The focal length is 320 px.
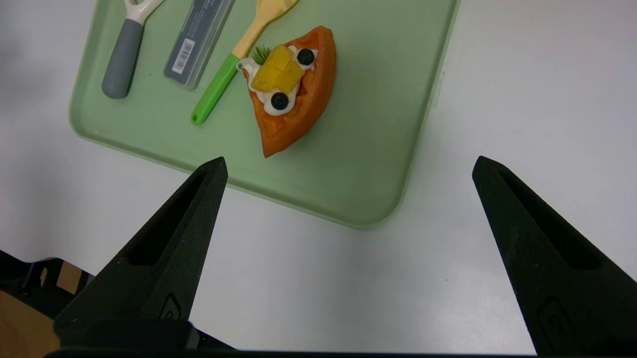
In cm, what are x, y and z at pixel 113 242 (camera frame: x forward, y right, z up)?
(34.6, -22.4, -6.6)

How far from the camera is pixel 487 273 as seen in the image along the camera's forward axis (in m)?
0.238

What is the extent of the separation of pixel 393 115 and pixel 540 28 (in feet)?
0.406

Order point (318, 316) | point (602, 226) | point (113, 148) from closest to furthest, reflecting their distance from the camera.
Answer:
1. point (602, 226)
2. point (318, 316)
3. point (113, 148)

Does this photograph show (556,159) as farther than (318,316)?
No

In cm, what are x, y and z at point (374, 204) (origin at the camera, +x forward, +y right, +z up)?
(26.6, 4.4, -1.9)

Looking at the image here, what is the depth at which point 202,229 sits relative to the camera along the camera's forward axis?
0.096 metres

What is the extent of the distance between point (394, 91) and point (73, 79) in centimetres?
37.6

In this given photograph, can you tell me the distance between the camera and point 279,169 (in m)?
0.292

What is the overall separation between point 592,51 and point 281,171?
0.827 feet

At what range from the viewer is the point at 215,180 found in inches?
4.21

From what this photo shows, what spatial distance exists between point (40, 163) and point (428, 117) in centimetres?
44.7

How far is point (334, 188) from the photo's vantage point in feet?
0.906

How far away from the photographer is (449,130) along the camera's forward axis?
25.3 cm

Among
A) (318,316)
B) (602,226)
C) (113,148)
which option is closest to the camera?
(602,226)

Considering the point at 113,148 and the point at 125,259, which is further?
the point at 113,148

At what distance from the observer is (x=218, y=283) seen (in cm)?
30.5

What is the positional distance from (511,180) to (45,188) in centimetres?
48.2

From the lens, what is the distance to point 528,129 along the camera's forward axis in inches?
9.33

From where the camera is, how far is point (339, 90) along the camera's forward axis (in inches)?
11.06

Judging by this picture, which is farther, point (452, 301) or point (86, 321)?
point (452, 301)

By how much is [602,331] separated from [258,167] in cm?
26.6

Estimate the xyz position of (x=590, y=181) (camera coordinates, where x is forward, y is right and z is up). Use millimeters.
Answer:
(223, 188, 0)
